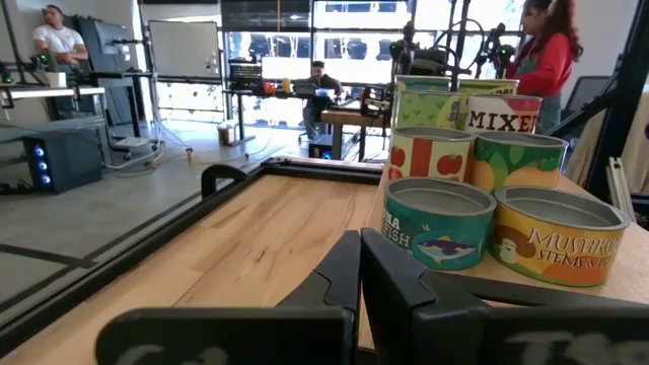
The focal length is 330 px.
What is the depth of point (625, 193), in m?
0.608
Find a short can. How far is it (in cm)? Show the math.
Position in the image: (437, 220)
Edges: (383, 211), (489, 235)
Span in pixels = √((489 - 383)² + (235 - 211)²) = 109 px
Actual span ≈ 6.0 cm
Distance from the camera = focal length × actual span / span in pixels = 330 × 6.0 / 109 = 18.2 cm
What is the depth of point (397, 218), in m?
0.191
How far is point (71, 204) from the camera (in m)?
2.511
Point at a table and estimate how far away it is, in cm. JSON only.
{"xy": [294, 228], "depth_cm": 53.9}
